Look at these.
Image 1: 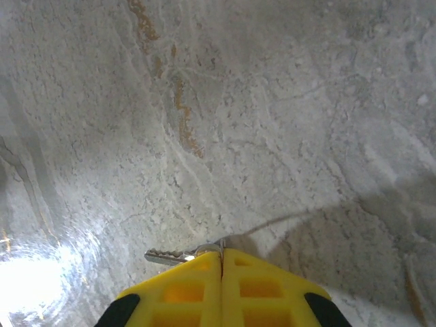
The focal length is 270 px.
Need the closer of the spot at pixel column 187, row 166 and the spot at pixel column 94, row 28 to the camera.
the spot at pixel column 187, row 166

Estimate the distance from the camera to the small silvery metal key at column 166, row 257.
about 11.3 centimeters

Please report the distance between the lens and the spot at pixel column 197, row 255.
about 10.6 centimeters

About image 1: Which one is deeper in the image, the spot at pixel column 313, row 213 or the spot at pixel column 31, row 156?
the spot at pixel column 31, row 156

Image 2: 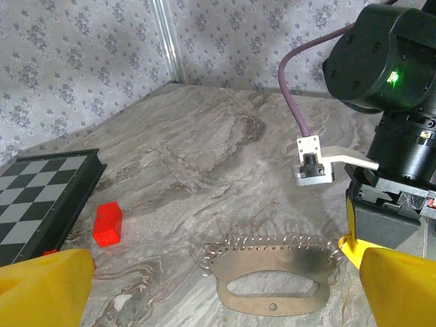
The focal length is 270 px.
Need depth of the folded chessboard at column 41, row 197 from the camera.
about 43.1 centimeters

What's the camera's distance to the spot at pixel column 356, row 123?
about 53.4 centimeters

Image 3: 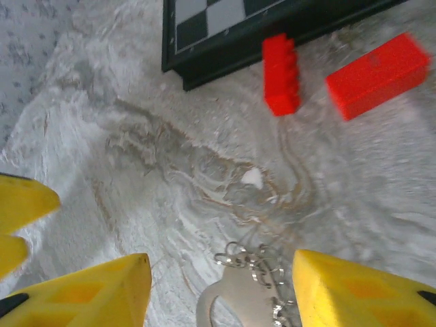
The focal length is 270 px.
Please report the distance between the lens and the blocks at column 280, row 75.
about 22.1 centimeters

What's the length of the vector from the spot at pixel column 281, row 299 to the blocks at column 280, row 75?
about 17.7 centimeters

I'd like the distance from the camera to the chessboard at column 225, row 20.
about 25.9 centimeters

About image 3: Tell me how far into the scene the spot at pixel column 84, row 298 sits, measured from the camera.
about 7.2 centimeters

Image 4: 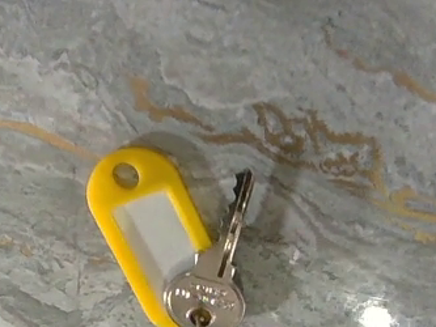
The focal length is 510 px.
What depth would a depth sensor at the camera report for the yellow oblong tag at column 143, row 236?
about 11.8 centimeters

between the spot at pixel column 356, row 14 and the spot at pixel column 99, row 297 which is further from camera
the spot at pixel column 99, row 297

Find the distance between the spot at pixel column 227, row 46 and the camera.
about 10.2 centimeters

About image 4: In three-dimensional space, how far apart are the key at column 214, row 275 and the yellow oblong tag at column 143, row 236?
about 1.9 centimeters

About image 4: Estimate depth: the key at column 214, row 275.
about 11.8 centimeters

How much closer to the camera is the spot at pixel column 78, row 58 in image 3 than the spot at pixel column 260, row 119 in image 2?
12.7 centimeters

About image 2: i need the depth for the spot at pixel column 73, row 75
about 65.0 centimeters

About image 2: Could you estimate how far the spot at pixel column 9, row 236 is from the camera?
about 36.9 centimeters

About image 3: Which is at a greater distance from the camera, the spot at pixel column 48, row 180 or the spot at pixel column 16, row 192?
the spot at pixel column 48, row 180

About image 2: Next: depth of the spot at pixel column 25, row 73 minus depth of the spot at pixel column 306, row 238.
about 21.9 centimeters

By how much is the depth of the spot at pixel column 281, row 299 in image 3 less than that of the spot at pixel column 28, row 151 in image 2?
40.2 centimeters

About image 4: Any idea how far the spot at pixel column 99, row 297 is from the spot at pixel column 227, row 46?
about 6.8 centimeters

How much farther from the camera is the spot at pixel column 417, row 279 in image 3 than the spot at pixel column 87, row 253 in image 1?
3.2 centimeters

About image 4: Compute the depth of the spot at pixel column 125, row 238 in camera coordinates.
about 11.7 centimeters

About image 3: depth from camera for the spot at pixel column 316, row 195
about 20.9 centimeters

